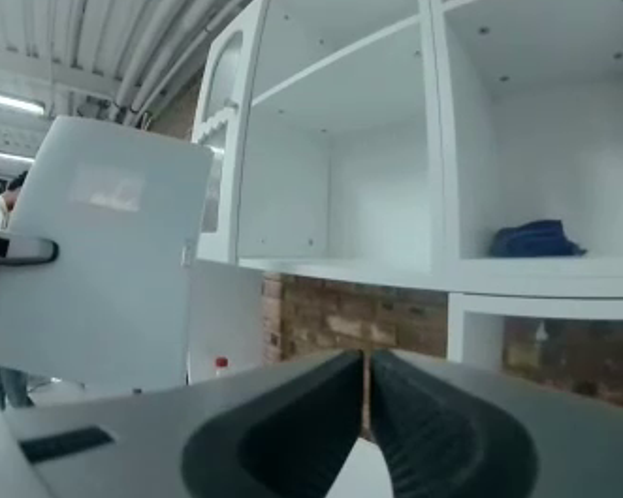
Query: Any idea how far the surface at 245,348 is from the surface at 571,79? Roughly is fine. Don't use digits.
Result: one thousand thirty-six millimetres
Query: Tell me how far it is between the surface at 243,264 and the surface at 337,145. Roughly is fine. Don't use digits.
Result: three hundred seventy-six millimetres
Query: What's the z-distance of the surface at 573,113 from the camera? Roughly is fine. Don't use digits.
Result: three hundred four millimetres
